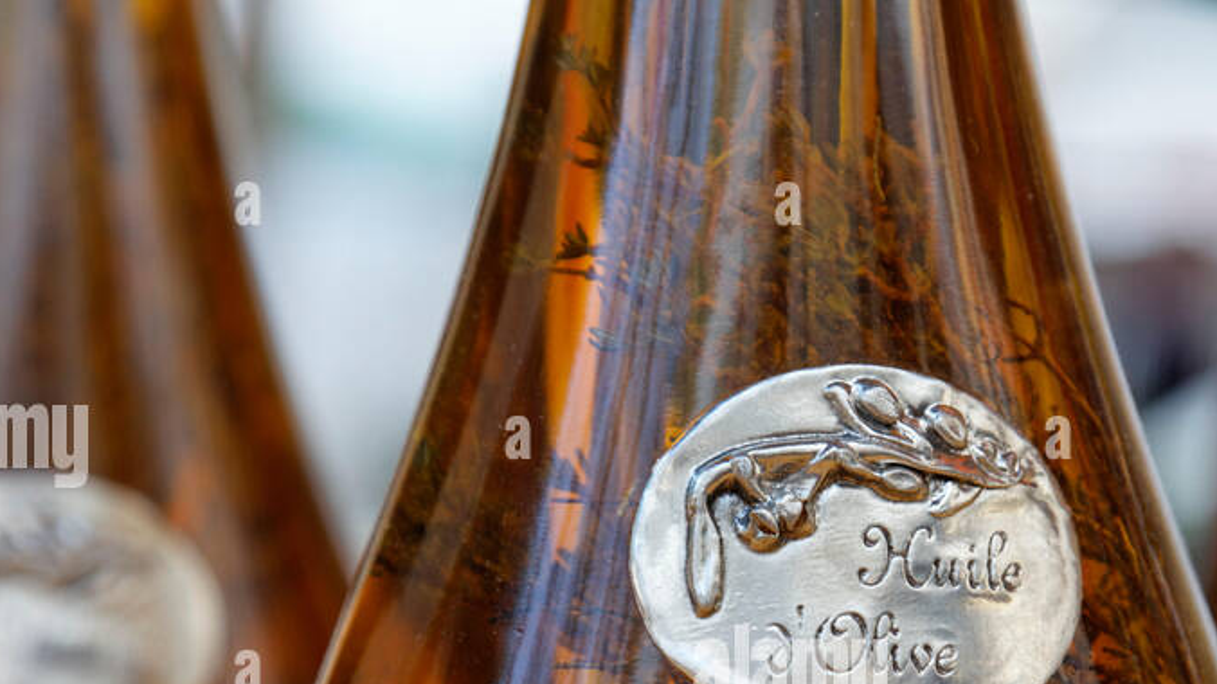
the silver oval medallion near (859, 557) depth estimate - 34.6 centimetres
